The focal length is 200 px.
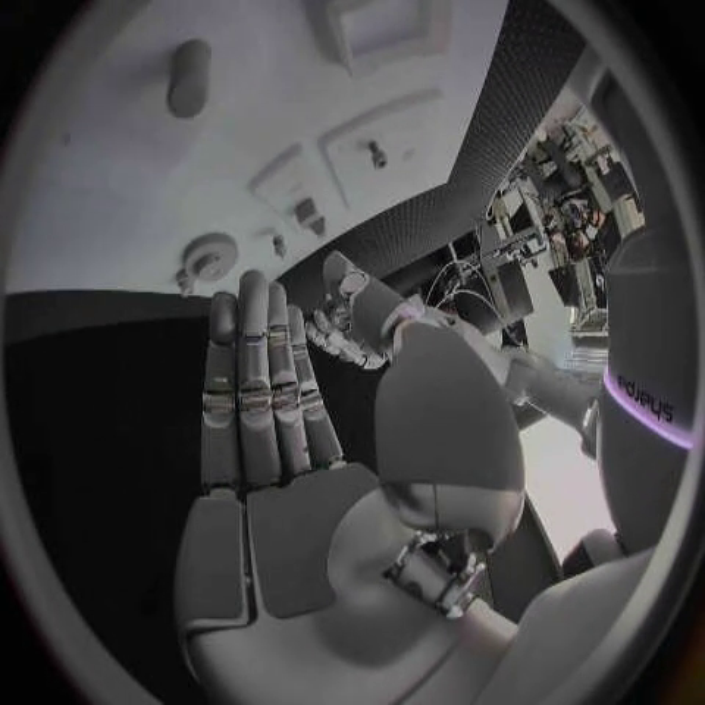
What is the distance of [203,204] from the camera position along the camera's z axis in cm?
11.7

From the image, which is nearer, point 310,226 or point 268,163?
point 268,163

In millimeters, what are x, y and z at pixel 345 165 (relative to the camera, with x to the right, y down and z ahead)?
(-3, -138, 155)

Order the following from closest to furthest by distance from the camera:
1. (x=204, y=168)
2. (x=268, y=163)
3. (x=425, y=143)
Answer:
(x=204, y=168)
(x=268, y=163)
(x=425, y=143)

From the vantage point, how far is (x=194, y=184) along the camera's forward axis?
9.6cm

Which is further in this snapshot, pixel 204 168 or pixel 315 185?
pixel 315 185

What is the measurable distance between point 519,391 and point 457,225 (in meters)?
0.388

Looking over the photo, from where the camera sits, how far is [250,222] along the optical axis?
16.8 centimetres

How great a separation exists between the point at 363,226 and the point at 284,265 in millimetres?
137

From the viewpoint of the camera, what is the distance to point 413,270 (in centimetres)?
132.7

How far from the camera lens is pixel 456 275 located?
3.537ft

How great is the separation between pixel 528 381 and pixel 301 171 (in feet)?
1.872

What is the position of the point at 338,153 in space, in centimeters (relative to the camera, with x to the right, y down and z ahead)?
(-0.9, -13.6, 13.9)

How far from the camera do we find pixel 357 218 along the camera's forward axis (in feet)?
0.853

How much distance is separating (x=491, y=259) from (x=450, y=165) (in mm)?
1090

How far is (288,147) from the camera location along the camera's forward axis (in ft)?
0.376

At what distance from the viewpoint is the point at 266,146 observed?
0.105 metres

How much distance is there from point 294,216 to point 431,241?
1.499ft

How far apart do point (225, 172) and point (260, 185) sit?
0.113ft

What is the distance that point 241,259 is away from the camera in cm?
21.6

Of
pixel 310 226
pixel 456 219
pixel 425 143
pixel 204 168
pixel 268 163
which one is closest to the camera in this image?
pixel 204 168

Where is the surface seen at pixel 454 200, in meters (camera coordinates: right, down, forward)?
(0.206, -0.236, 0.316)

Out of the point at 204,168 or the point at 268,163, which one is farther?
the point at 268,163
